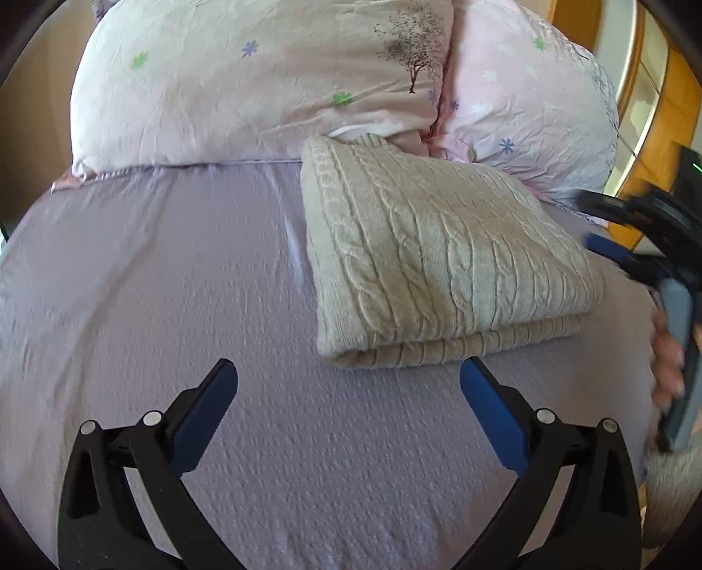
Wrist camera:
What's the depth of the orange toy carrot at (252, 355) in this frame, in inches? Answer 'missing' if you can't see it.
missing
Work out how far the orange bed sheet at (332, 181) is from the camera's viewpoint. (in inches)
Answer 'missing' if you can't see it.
missing
Which of these two is further from the camera: the point at (178, 120), the point at (245, 415)?
Of the point at (178, 120) and the point at (245, 415), the camera is farther from the point at (178, 120).
Point to a lilac bed sheet. Answer 'missing' if you can't see it.
(176, 285)
